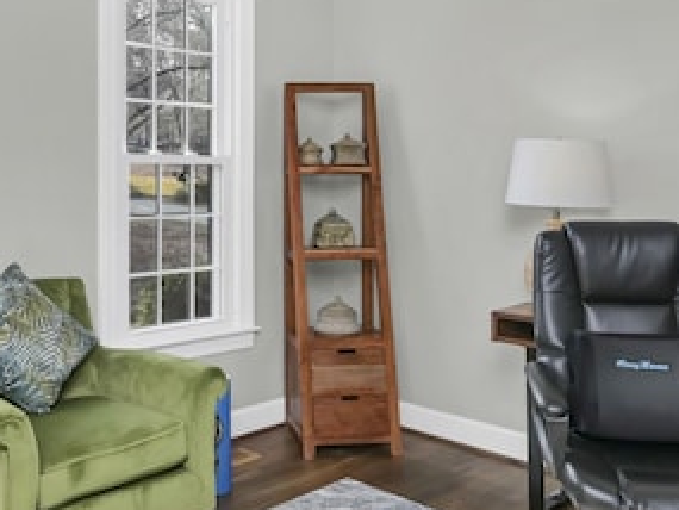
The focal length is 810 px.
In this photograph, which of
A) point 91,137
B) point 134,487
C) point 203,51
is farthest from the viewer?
point 203,51

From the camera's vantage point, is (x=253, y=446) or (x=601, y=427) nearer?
(x=601, y=427)

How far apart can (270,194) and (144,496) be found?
6.42ft

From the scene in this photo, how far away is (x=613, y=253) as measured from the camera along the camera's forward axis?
2.81m

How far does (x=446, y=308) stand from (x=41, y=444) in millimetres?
2318

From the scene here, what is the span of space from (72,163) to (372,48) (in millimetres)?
1851

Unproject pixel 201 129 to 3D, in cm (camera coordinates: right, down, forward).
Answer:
(-70, -63, 397)

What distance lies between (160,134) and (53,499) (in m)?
1.91

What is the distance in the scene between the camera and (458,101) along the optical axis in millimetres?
4095

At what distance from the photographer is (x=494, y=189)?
401 cm

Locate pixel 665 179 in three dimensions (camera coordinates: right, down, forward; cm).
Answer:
(129, -32, 353)

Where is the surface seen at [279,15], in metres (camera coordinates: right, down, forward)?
(-0.32, -1.26, 4.17)

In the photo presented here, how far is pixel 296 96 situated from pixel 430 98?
2.22 ft

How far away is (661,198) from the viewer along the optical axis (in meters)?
3.55

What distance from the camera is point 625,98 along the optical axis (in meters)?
3.60

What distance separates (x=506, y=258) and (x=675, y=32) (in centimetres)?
120

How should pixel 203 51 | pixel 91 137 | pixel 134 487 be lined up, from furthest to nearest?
pixel 203 51, pixel 91 137, pixel 134 487

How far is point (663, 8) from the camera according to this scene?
3.46 meters

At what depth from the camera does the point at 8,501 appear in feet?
7.39

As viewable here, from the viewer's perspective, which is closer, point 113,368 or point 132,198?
point 113,368

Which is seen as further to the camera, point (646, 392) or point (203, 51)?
point (203, 51)

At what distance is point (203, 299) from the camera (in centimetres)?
405

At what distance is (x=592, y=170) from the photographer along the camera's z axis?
3382mm
